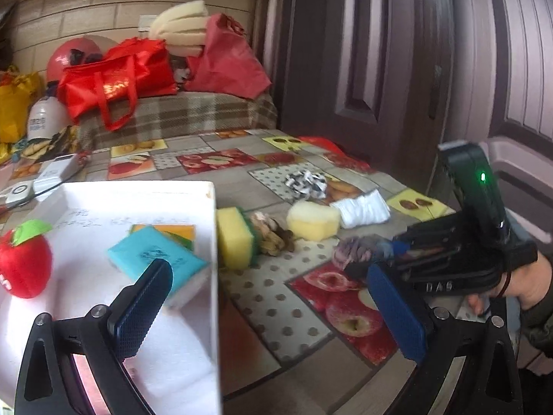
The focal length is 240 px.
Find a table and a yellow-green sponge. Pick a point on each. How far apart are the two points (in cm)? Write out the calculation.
Table: at (272, 308), depth: about 18.8 cm
Yellow-green sponge: at (234, 237), depth: about 20.6 cm
Offset across the image: about 6.9 cm
Depth offset = 20.6 - 18.8 = 1.8 cm
Distance = sqrt(offset across the image^2 + depth offset^2) = sqrt(6.9^2 + 1.8^2) = 7.1 cm
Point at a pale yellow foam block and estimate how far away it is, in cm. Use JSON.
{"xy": [313, 220], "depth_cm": 28.0}
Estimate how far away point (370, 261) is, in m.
0.203
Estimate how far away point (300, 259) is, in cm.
25.0
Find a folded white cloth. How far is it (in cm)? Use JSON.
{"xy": [364, 209], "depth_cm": 31.2}
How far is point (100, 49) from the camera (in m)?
0.588
